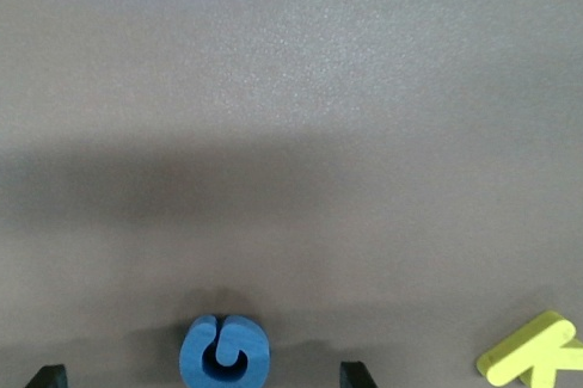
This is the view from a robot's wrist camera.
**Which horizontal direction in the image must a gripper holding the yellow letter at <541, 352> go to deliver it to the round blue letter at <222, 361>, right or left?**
left

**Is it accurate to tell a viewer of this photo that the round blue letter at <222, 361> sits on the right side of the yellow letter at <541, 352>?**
no

